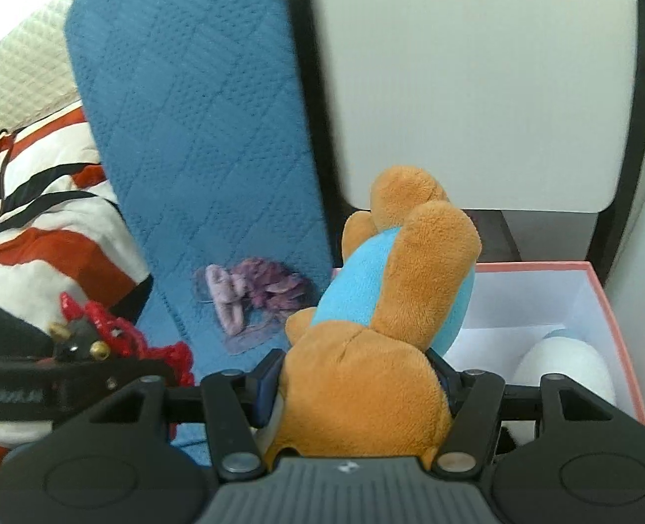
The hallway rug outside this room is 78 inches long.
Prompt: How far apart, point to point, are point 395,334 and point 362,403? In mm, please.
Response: 29 millimetres

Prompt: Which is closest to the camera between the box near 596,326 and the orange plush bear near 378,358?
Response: the orange plush bear

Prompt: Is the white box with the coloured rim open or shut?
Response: The box is open.

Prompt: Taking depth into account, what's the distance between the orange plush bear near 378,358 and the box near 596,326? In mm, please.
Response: 301 millimetres

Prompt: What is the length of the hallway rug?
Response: The hallway rug is 78 inches long.

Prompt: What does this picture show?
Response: A black gripper is at an orange and light blue plush toy, with a quilted blue cover, purple scrunchie-like items, a striped fabric and a white box with a reddish rim around it.

